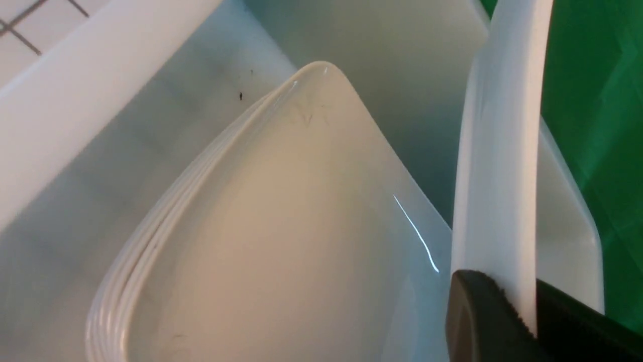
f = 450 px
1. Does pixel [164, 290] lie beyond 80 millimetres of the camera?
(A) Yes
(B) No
(A) Yes
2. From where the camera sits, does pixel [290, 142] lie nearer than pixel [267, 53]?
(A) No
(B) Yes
(B) Yes
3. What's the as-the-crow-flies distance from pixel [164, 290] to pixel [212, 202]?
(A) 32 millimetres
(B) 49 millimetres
(B) 49 millimetres
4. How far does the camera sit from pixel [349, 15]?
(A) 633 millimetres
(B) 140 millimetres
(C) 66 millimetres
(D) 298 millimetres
(D) 298 millimetres
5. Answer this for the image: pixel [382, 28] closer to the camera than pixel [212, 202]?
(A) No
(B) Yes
(A) No
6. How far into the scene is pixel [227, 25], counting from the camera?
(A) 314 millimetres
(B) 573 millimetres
(A) 314 millimetres
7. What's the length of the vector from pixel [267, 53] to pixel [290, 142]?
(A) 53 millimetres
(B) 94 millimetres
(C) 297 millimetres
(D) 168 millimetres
(B) 94 millimetres
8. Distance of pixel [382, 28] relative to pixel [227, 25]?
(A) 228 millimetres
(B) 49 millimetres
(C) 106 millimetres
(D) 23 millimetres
(C) 106 millimetres
